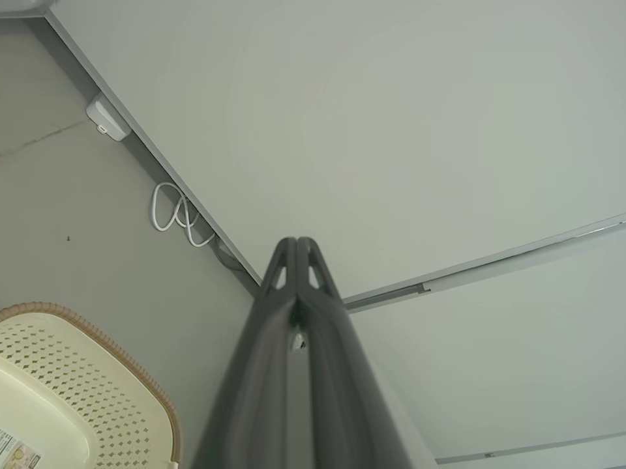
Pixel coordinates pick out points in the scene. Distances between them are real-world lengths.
A straight line from the point at [498, 193] to the point at [193, 96] would be 703 mm long.
Between the point at [193, 96] and the point at [372, 323], the one that comes first in depth is the point at [193, 96].
The point at [498, 193] sits 728 mm from the camera.
The 3D distance between the point at [383, 296] and the point at [163, 378] comes to 623 mm.
Of the point at [315, 160] and the point at [74, 301], the one in front from the camera's view is the point at [74, 301].
